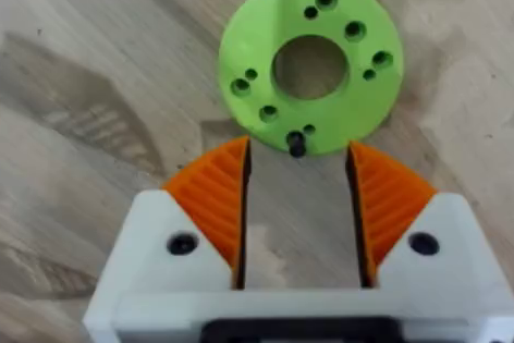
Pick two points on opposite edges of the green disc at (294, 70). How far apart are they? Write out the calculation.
Actual size ~ 8.7 cm
Edges: (228, 106), (391, 20)
Size in pixels = sqrt((391 - 228)**2 + (106 - 20)**2) = 184 px
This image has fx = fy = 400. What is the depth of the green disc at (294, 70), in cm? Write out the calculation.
Distance from the camera = focal length * actual size / size in pixels = 400 * 8.7 / 184 = 18.9 cm
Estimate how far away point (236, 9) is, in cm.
19.6
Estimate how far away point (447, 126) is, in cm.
22.0
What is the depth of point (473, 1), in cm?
19.3
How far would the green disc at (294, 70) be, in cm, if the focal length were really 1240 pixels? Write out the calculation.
Distance from the camera = focal length * actual size / size in pixels = 1240 * 8.7 / 184 = 58.6 cm
